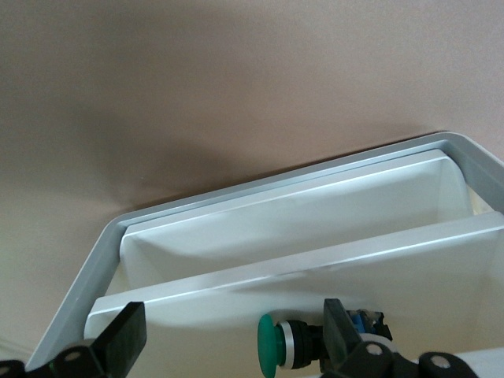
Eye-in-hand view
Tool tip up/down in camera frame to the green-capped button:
Down.
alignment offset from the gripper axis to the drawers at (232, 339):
0.5 centimetres left, 4.4 centimetres down.
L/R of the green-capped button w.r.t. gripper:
Right.
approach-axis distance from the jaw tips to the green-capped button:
1.9 centimetres.
